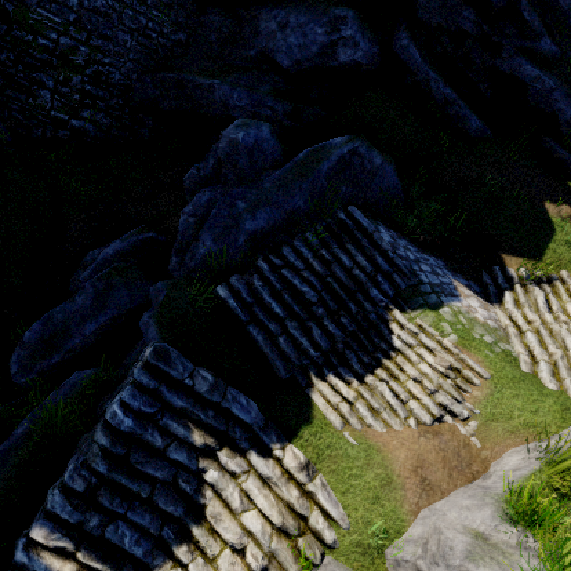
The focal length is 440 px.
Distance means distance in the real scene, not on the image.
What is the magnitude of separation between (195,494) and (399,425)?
11.7 ft

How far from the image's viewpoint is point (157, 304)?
25.4 feet

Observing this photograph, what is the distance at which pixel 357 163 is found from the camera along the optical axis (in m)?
10.8

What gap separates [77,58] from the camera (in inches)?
475

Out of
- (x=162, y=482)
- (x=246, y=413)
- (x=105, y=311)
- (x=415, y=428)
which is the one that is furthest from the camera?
(x=105, y=311)

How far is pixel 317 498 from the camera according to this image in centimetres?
672

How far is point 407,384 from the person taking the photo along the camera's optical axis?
325 inches

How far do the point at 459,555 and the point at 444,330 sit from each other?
13.9ft

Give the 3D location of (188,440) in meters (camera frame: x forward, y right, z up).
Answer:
(6.60, -1.51, -2.37)

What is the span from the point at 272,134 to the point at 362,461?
7.29 meters

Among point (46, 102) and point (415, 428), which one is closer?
point (415, 428)

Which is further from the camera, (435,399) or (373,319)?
(373,319)

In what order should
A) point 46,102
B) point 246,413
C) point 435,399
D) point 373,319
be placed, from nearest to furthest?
1. point 246,413
2. point 435,399
3. point 373,319
4. point 46,102

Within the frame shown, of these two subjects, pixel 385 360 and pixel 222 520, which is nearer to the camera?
pixel 222 520

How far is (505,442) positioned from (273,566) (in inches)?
168

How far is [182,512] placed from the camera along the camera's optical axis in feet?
20.6

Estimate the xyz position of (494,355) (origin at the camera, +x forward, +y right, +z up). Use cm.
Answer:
(891, 397, -135)

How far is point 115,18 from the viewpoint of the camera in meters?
12.0

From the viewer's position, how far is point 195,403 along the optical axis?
6.82m

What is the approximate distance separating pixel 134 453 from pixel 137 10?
1192 centimetres

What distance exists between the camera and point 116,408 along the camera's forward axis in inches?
247

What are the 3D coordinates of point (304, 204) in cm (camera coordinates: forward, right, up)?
(1030, 38, 186)

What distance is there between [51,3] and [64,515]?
12379 mm
